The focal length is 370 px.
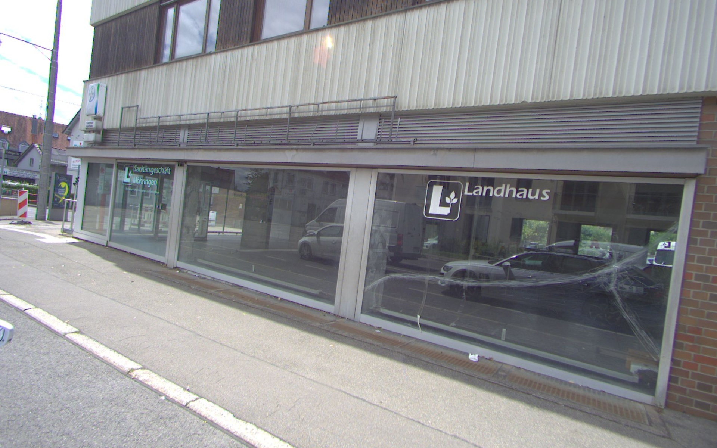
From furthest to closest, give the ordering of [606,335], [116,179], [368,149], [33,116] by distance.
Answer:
[33,116] → [116,179] → [606,335] → [368,149]

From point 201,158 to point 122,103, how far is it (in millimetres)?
4175

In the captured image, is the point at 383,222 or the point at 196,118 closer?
the point at 383,222

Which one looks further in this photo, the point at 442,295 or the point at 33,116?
the point at 33,116

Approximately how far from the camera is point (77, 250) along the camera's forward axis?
9267 mm

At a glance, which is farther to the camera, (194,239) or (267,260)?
(267,260)

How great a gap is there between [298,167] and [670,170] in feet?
16.3

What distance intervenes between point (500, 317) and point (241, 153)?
554cm

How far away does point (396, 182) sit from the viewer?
6131mm

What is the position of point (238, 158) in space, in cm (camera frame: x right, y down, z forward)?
(-222, -132, 673)

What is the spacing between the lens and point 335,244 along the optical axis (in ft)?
41.0

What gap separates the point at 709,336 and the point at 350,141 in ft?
15.2

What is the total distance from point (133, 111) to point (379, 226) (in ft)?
24.7

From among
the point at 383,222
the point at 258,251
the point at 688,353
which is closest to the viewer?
the point at 688,353

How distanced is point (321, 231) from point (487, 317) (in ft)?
23.6

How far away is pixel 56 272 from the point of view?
6.87 m

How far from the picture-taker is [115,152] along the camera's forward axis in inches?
364

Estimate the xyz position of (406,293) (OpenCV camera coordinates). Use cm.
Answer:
(100, 124, 799)

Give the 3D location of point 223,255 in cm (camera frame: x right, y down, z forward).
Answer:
(-388, 59, 1048)

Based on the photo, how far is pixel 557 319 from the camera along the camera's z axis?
7.15 m

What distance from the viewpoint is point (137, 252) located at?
29.9 feet

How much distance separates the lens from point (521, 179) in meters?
4.45

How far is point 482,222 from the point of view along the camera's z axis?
10397 millimetres
